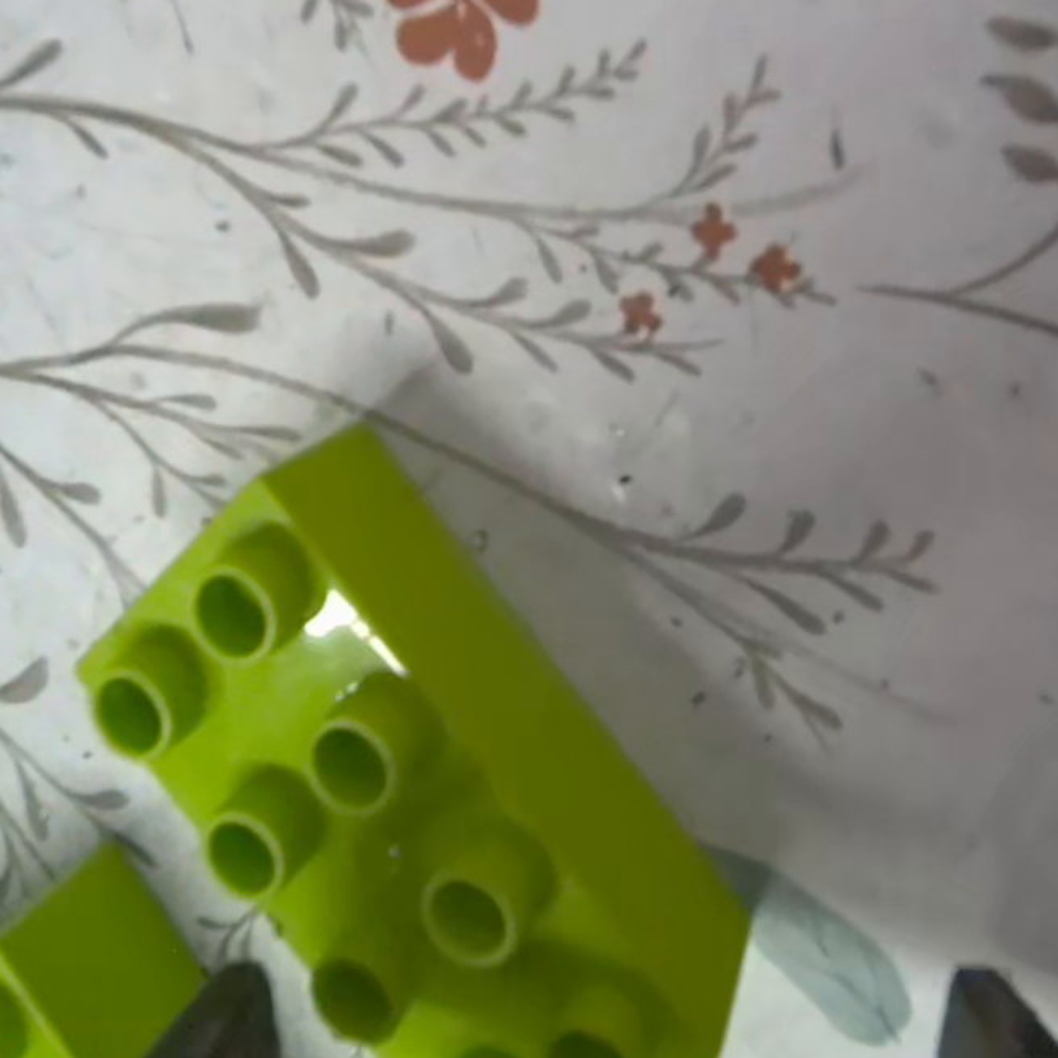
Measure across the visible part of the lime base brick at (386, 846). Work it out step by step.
True span ≈ 3.6 cm
Opposite edges: (282, 929), (579, 696)
Span in pixels = √((579 − 282)² + (929 − 696)²) = 377 px
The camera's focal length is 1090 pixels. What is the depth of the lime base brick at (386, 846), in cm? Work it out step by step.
Depth = focal length × true span / span in pixels = 1090 × 3.6 / 377 = 10.4 cm
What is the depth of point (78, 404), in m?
0.125
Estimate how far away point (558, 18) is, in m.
0.100
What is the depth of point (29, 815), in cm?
14.3
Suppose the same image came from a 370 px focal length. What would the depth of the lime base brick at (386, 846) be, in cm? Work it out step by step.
Depth = focal length × true span / span in pixels = 370 × 3.6 / 377 = 3.5 cm
